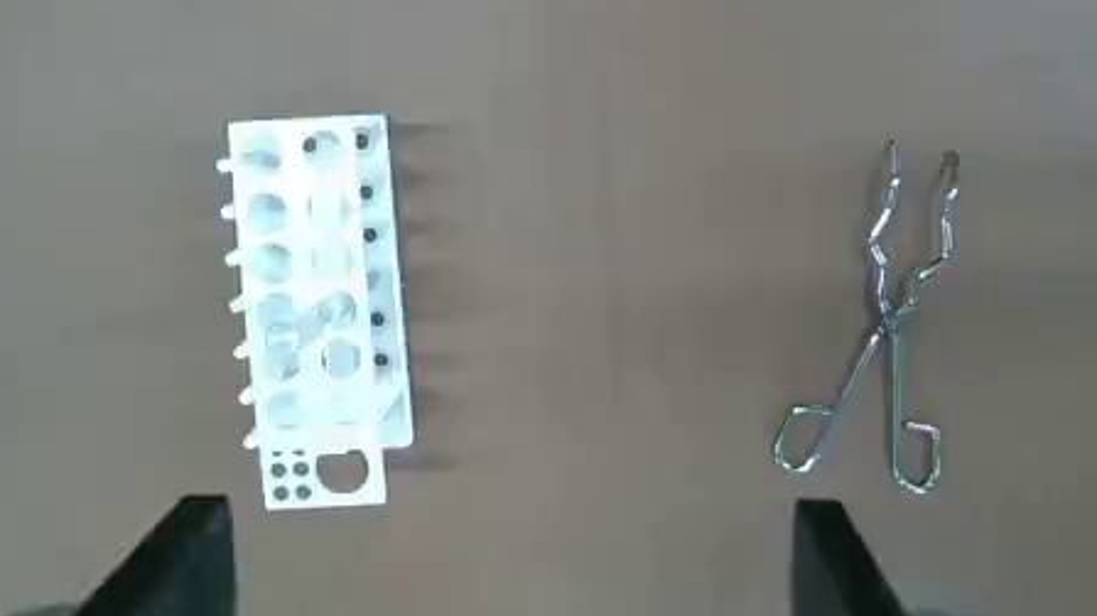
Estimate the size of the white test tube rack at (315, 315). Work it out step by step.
True size ≈ 21.9 cm
Edges: (302, 119), (334, 505)
Apparent size = √((334 − 302)² + (505 − 119)²) = 387 px
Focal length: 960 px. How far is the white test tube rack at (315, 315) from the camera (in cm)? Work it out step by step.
Distance from the camera = focal length × true size / apparent size = 960 × 21.9 / 387 = 54.3 cm
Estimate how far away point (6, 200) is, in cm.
62.0
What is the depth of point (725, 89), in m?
0.61
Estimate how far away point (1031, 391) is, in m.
0.63
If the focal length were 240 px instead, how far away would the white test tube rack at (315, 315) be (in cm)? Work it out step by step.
Distance from the camera = focal length × true size / apparent size = 240 × 21.9 / 387 = 13.6 cm
